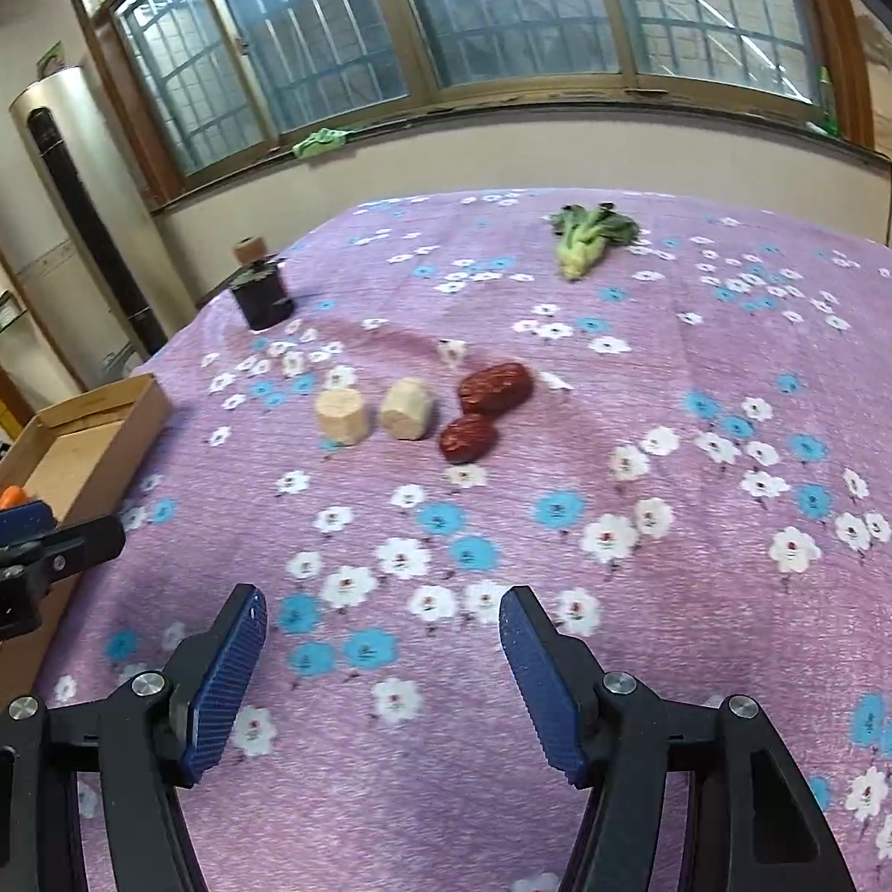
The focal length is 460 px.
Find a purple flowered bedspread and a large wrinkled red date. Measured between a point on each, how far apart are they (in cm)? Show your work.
Purple flowered bedspread: pixel (726, 487), depth ~ 17.7 cm
Large wrinkled red date: pixel (490, 393), depth ~ 24.2 cm
Difference in the image plane ~ 12.0 cm
Depth difference = 24.2 - 17.7 = 6.5 cm
Straight-line distance = sqrt(difference in the image plane**2 + depth difference**2) = sqrt(12.0**2 + 6.5**2) = 13.6 cm
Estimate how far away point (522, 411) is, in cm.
25.2
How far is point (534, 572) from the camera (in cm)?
18.7
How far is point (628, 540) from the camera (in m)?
0.181
